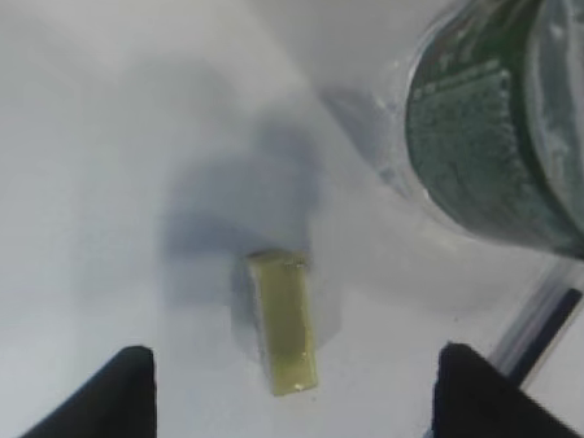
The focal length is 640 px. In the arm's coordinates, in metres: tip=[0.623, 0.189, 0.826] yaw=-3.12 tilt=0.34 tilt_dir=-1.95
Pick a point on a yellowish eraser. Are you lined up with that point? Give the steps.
Yellowish eraser: at (286, 322)
Going straight down, the gripper lands at: (277, 351)
Offset right in the picture ≈ 0.001 m
Offset up in the picture ≈ 0.007 m
Picture right, in the arm's axes = (cos(yaw), sin(yaw)) = (cos(-3.12), sin(-3.12)) = (-1.000, -0.022)
Picture up, in the arm's axes = (-sin(yaw), cos(yaw)) = (0.022, -1.000)
Move = offset right × picture right + offset up × picture up = 0.001 × (-1.000, -0.022) + 0.007 × (0.022, -1.000) = (-0.001, -0.007) m
New position = tip + move = (0.623, 0.189) + (-0.001, -0.007) = (0.622, 0.182) m
Distance to move = √((-0.001)² + (-0.007)²) = 0.007 m
Lined up (within 0.02 m)? 0.007 < 0.02, so yes
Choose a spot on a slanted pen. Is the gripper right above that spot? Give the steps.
Slanted pen: at (519, 349)
Going straight down, the gripper lands at: (277, 351)
Offset right in the picture ≈ 0.070 m
Offset up in the picture ≈ -0.006 m
Picture right, in the arm's axes = (cos(yaw), sin(yaw)) = (cos(-3.12), sin(-3.12)) = (-1.000, -0.022)
Picture up, in the arm's axes = (-sin(yaw), cos(yaw)) = (0.022, -1.000)
Move = offset right × picture right + offset up × picture up = 0.070 × (-1.000, -0.022) + (-0.006) × (0.022, -1.000) = (-0.070, 0.004) m
New position = tip + move = (0.623, 0.189) + (-0.070, 0.004) = (0.553, 0.193) m
Distance to move = √((-0.070)² + 0.004²) = 0.070 m
Lined up (within 0.02 m)? 0.070 ≥ 0.02, so no
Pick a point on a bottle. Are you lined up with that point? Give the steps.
Bottle: at (543, 114)
Going straight down, the gripper lands at: (277, 351)
Offset right in the picture ≈ 0.028 m
Offset up in the picture ≈ 0.048 m
Picture right, in the arm's axes = (cos(yaw), sin(yaw)) = (cos(-3.12), sin(-3.12)) = (-1.000, -0.022)
Picture up, in the arm's axes = (-sin(yaw), cos(yaw)) = (0.022, -1.000)
Move = offset right × picture right + offset up × picture up = 0.028 × (-1.000, -0.022) + 0.048 × (0.022, -1.000) = (-0.027, -0.049) m
New position = tip + move = (0.623, 0.189) + (-0.027, -0.049) = (0.596, 0.140) m
Distance to move = √((-0.027)² + (-0.049)²) = 0.056 m
Lined up (within 0.02 m)? 0.056 ≥ 0.02, so no
